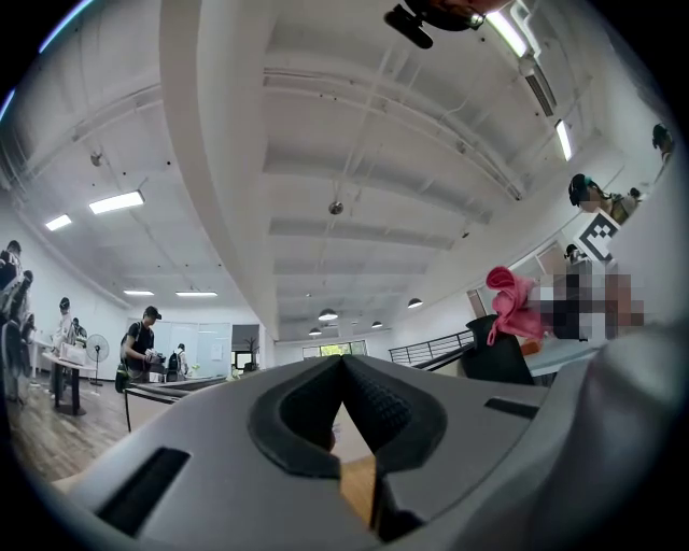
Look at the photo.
> distance camera the ceiling located at (355, 161)
1: 3.41 meters 2: 1.33 meters 3: 5.46 meters 4: 2.13 meters
4
> Under 6.7 meters from the camera, the spot at (481, 264)?
1: Yes 2: No
1
> How far is the spot at (424, 272) from where the picture was taken?
1: 5.63 meters 2: 3.91 meters 3: 2.71 meters
1
